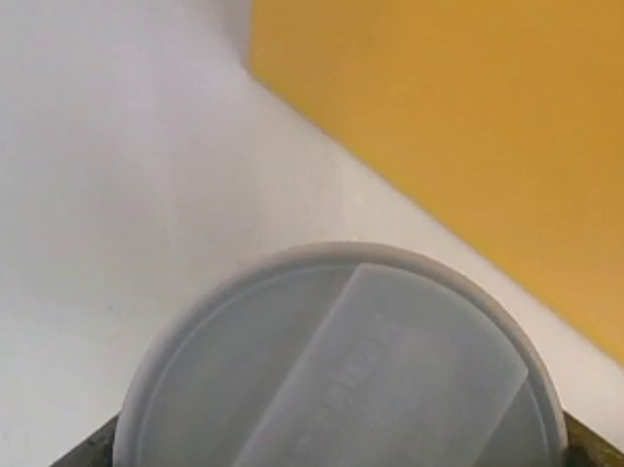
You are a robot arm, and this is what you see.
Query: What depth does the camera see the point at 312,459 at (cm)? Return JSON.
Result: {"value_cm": 11.2}
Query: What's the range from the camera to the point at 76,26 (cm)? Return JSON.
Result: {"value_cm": 34.9}
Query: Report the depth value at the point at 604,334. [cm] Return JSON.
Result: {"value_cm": 31.8}
